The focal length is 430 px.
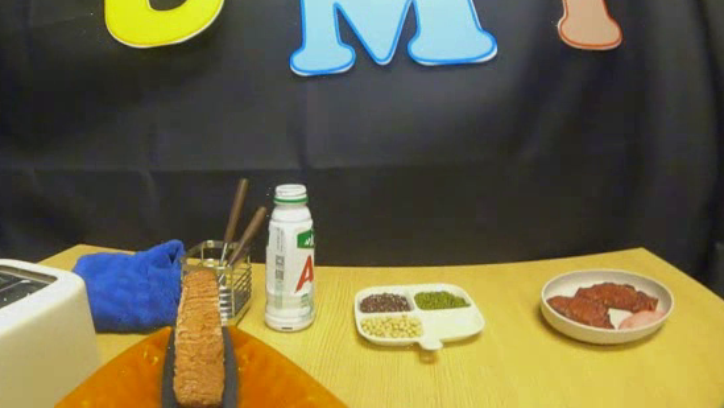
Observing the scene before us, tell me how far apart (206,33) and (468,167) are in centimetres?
54.1

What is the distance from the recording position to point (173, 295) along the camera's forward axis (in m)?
0.477

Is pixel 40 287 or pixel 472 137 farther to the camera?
pixel 472 137

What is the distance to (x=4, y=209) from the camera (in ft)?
2.520

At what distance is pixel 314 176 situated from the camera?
0.732 metres

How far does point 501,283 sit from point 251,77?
1.910ft

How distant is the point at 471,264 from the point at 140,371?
70.4 cm

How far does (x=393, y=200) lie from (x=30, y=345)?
608 mm

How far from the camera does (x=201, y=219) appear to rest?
0.752 m

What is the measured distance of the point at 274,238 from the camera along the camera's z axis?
0.491 metres

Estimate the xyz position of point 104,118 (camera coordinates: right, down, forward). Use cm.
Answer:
(-49.9, -19.3, 72.5)

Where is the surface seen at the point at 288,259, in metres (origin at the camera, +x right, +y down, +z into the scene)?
(-0.082, 0.073, 0.491)

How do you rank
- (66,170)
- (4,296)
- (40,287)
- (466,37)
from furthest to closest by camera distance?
(66,170) > (466,37) > (40,287) > (4,296)

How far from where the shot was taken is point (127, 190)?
749mm

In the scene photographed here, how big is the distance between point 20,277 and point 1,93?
0.853 m

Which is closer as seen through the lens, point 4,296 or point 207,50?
point 4,296

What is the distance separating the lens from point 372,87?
70.4 cm

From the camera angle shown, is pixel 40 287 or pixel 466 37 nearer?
pixel 40 287

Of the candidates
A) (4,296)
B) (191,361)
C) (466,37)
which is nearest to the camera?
(191,361)

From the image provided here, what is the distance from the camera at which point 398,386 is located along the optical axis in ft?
1.314

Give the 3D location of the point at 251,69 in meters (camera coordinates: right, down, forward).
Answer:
(-0.185, -0.271, 0.708)

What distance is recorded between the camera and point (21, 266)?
9.71 inches

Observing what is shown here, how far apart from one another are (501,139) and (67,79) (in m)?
0.865
